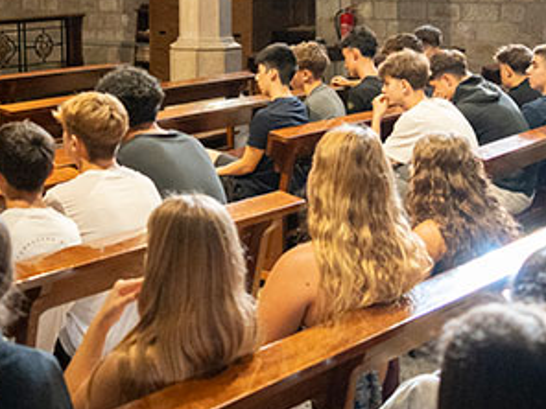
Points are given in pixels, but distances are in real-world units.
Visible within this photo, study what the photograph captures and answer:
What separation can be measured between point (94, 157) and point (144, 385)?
1.62m

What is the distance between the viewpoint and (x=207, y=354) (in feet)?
8.55

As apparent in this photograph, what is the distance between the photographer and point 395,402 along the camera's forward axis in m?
2.50

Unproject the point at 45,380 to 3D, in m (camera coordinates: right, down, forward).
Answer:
(-0.42, 0.33, 2.37)

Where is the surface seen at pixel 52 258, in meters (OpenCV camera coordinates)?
(-0.58, 0.14, 3.37)

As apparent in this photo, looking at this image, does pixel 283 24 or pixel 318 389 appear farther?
pixel 283 24

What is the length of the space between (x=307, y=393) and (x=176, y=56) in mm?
8433

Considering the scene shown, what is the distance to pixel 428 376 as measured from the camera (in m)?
2.48

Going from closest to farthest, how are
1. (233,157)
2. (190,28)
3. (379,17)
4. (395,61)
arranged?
1. (395,61)
2. (233,157)
3. (190,28)
4. (379,17)

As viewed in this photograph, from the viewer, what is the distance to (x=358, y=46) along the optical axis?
7525 mm

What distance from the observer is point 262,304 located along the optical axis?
11.0 feet

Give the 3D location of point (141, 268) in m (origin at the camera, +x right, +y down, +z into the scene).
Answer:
(-0.36, 0.17, 3.52)

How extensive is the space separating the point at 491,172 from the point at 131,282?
274 centimetres

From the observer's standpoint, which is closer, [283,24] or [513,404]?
[513,404]

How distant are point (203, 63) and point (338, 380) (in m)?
8.20

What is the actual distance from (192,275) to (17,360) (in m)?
0.43

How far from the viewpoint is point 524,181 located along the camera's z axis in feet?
20.3

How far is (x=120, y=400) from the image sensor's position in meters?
2.65

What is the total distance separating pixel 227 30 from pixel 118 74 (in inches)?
248

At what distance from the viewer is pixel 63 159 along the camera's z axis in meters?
6.37

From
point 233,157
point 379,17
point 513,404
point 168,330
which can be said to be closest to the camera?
point 513,404

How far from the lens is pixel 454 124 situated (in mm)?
5612

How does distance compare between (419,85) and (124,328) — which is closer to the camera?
(124,328)
